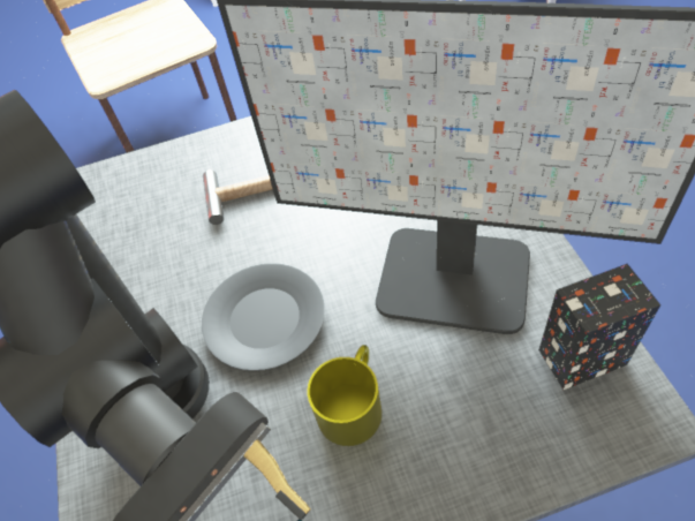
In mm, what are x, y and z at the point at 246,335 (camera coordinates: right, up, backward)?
(-151, -113, -917)

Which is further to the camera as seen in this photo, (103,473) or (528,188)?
(103,473)

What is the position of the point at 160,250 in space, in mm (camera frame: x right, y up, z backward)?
(-316, 16, -1041)

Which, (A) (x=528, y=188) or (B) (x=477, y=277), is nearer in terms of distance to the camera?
(A) (x=528, y=188)

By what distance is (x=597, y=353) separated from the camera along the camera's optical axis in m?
0.755

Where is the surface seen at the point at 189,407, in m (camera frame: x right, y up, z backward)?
(-0.213, -0.198, -0.828)

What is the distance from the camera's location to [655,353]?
169.7 centimetres

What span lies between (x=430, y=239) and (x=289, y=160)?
0.289m

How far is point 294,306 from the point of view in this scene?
940mm

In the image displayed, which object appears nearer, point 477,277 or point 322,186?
point 322,186

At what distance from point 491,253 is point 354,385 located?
0.301 meters

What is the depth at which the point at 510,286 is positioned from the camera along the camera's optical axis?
35.92 inches

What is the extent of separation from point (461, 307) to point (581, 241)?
3.953ft

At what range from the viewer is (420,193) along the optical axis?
0.797 metres

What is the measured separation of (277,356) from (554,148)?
0.467 m

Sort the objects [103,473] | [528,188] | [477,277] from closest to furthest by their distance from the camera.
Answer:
1. [528,188]
2. [103,473]
3. [477,277]

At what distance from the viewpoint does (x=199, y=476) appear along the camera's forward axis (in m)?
0.461

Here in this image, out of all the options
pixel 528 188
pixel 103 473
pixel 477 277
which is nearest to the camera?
pixel 528 188

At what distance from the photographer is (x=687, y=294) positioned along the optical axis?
1.796 metres

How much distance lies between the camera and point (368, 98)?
0.692 m

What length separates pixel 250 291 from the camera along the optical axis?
3.163 ft

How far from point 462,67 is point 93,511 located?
702mm

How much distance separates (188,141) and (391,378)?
645mm
